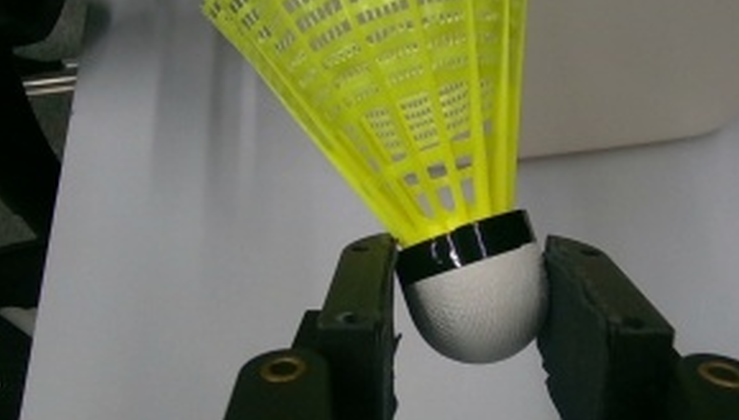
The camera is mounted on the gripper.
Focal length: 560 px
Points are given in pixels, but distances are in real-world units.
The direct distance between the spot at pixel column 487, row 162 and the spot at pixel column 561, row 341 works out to 3.2 cm.
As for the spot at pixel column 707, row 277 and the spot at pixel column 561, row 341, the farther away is the spot at pixel column 707, row 277.
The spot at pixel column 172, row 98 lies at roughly 37.0 cm from the camera.
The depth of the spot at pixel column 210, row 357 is 28.5 cm.
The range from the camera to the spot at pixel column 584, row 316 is 7.7 cm.
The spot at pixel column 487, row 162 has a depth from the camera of 9.4 cm.
